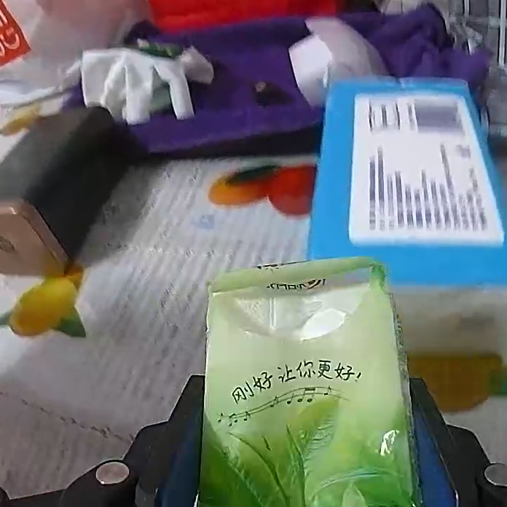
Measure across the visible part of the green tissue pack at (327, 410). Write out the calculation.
True size ~ 4.8 cm
Endpoints: (204, 422), (409, 403)
Size in the image = sqrt((409 - 204)**2 + (422 - 403)**2) = 206 px
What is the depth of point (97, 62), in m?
0.328
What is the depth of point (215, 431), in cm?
9.9
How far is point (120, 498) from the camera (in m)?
0.069
